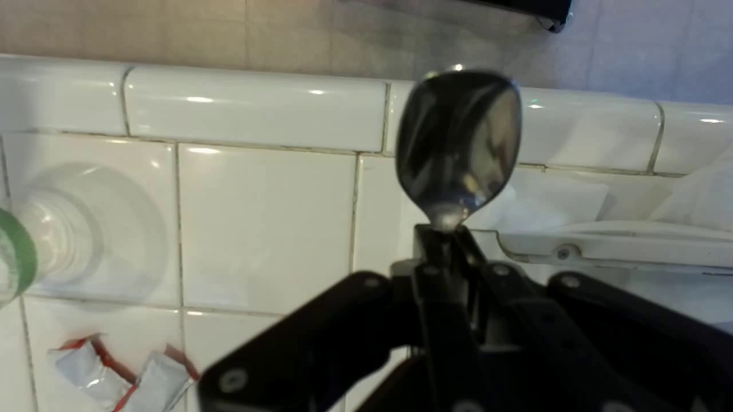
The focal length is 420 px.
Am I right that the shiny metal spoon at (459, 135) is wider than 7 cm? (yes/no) no
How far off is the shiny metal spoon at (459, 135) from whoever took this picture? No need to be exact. Estimated at 6 in.
